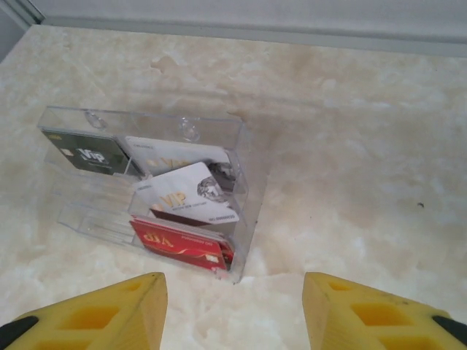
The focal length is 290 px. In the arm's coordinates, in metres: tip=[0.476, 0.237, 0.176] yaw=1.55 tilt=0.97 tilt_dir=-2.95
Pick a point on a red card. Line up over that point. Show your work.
Red card: pixel (183, 244)
Going straight down, the gripper lands at: (292, 311)
Offset right in the picture ≈ -0.080 m
Offset up in the picture ≈ 0.050 m
Picture right, in the arm's axes = (cos(yaw), sin(yaw)) = (cos(1.55), sin(1.55)) = (0.021, 1.000)
Picture up, in the arm's axes = (-sin(yaw), cos(yaw)) = (-1.000, 0.021)
Move = offset right × picture right + offset up × picture up = -0.080 × (0.021, 1.000) + 0.050 × (-1.000, 0.021) = (-0.052, -0.079) m
New position = tip + move = (0.476, 0.237) + (-0.052, -0.079) = (0.424, 0.158) m
Length of the move = √((-0.052)² + (-0.079)²) = 0.095 m
Lined up before the move (within 0.02 m)? 0.095 ≥ 0.02, so no
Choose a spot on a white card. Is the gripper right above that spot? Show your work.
White card: pixel (188, 192)
Going straight down, the gripper lands at: (292, 311)
Offset right in the picture ≈ -0.062 m
Offset up in the picture ≈ 0.080 m
Picture right, in the arm's axes = (cos(yaw), sin(yaw)) = (cos(1.55), sin(1.55)) = (0.021, 1.000)
Picture up, in the arm's axes = (-sin(yaw), cos(yaw)) = (-1.000, 0.021)
Move = offset right × picture right + offset up × picture up = -0.062 × (0.021, 1.000) + 0.080 × (-1.000, 0.021) = (-0.081, -0.060) m
New position = tip + move = (0.476, 0.237) + (-0.081, -0.060) = (0.395, 0.177) m
Length of the move = √((-0.081)² + (-0.060)²) = 0.101 m
Lined up (within 0.02 m)? 0.101 ≥ 0.02, so no
